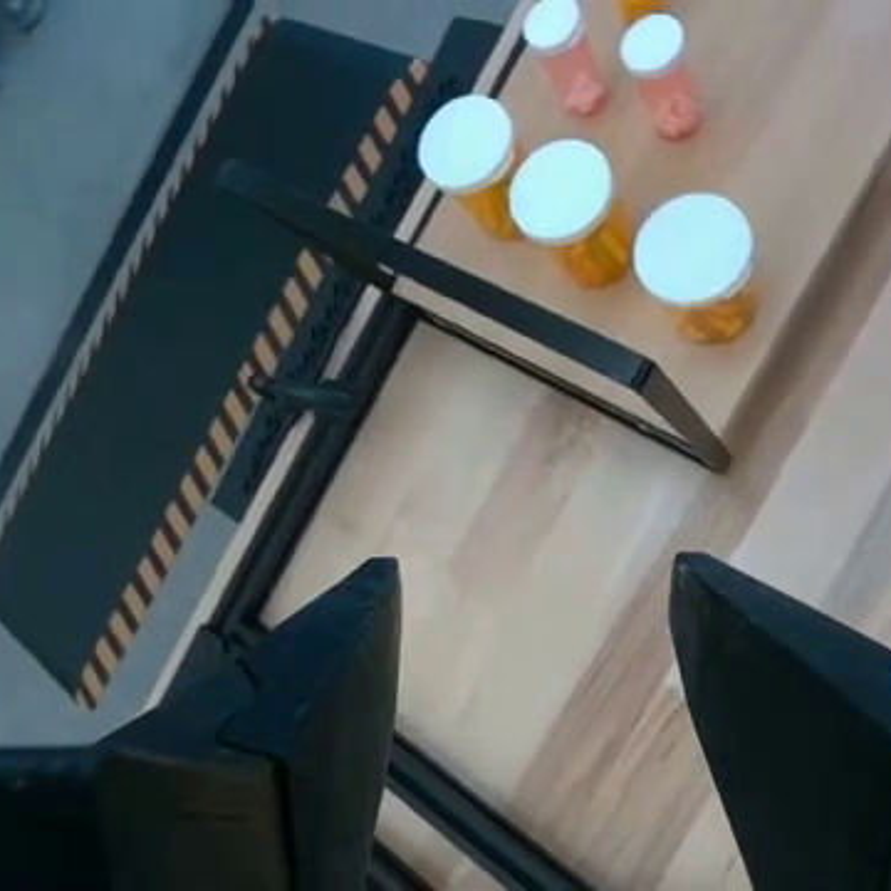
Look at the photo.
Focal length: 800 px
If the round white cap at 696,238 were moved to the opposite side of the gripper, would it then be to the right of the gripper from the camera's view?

no

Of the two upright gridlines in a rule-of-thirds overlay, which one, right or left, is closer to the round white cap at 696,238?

right

